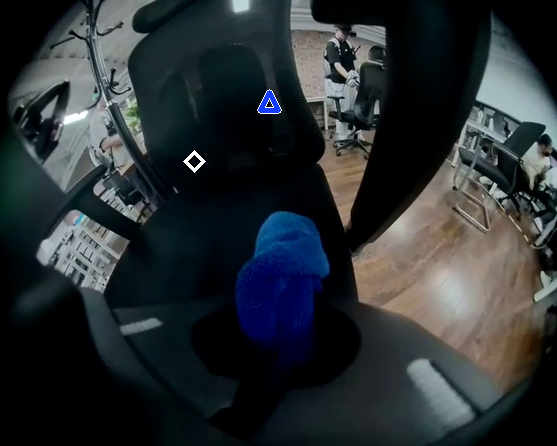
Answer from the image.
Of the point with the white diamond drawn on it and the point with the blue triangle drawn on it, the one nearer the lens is the point with the blue triangle drawn on it.
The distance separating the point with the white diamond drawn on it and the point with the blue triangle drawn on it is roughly 9.6 inches.
